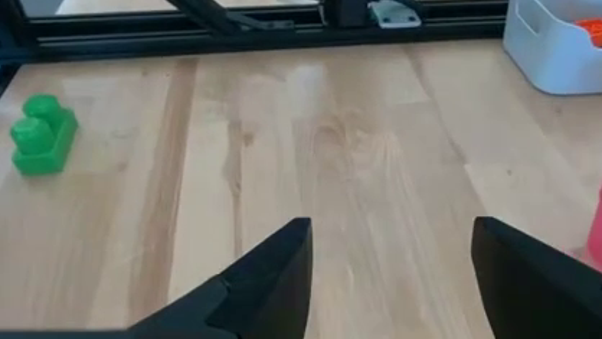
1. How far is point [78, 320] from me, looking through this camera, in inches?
11.6 inches.
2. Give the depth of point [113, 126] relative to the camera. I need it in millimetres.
429 millimetres.
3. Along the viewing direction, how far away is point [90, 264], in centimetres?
32.4 centimetres.
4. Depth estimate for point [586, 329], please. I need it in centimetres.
6.1 centimetres.
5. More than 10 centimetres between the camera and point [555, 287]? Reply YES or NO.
NO.
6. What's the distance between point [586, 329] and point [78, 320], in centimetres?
29.9 centimetres.
